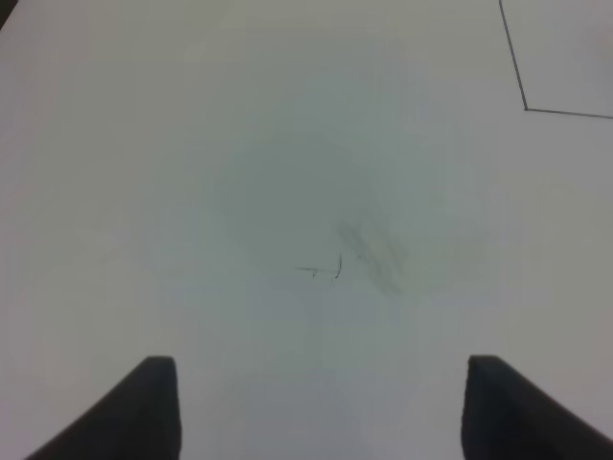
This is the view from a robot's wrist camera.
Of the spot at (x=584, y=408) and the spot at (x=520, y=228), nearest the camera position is the spot at (x=584, y=408).
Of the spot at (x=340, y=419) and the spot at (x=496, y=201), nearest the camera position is the spot at (x=340, y=419).
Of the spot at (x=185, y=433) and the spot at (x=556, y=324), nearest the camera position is the spot at (x=185, y=433).
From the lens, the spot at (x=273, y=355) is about 36.4 cm away.
